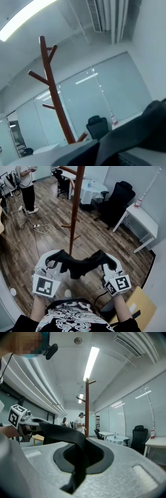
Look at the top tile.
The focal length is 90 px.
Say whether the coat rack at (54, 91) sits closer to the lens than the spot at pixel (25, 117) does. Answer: yes
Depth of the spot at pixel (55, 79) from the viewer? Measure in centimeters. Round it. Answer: around 282 centimeters
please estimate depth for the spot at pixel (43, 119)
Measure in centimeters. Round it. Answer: around 261 centimeters
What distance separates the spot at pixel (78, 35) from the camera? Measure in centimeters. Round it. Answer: around 284 centimeters
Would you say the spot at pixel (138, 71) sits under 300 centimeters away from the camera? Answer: yes
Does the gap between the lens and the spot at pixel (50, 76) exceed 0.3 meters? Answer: yes
